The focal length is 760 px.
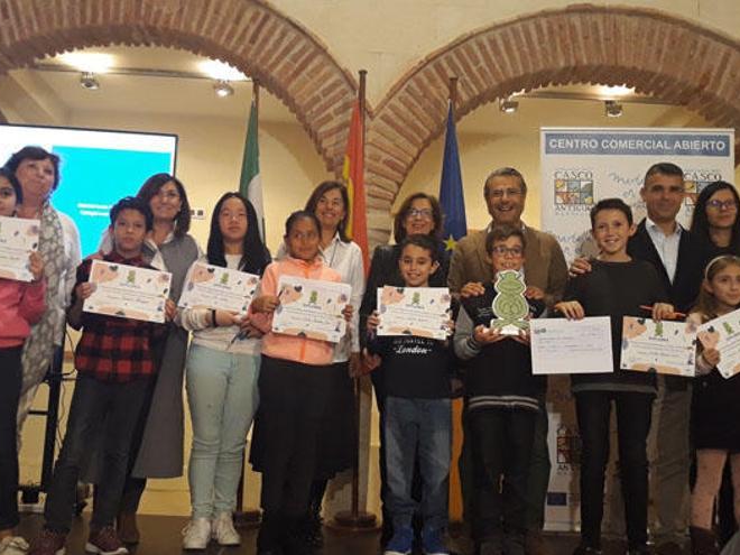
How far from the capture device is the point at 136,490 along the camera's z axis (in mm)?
3356

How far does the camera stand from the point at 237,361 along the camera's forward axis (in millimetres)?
3356

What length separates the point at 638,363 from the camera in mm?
3288

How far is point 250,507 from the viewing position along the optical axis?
16.9ft

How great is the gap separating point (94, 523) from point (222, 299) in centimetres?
106

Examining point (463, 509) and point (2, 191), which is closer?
point (2, 191)

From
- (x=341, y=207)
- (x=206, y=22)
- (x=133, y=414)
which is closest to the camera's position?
(x=133, y=414)

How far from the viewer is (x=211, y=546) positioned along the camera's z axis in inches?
131

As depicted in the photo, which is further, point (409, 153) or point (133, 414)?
point (409, 153)

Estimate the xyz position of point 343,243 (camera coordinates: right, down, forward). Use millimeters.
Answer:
(-133, -169, 3801)

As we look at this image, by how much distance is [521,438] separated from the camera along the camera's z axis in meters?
3.23

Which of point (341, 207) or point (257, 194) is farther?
point (257, 194)

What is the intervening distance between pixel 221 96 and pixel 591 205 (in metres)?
4.31

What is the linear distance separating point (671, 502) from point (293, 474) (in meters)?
1.91

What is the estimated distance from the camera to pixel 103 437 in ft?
10.4

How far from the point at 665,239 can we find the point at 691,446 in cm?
105

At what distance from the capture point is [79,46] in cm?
513

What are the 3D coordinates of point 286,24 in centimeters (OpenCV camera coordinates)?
(-56, -169, 505)

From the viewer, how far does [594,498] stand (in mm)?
3322

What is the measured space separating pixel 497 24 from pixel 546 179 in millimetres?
1283

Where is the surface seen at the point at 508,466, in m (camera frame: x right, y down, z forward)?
(0.59, 0.81, 3.26)

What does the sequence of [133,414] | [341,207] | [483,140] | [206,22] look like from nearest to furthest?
1. [133,414]
2. [341,207]
3. [206,22]
4. [483,140]

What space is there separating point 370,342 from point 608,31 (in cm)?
305
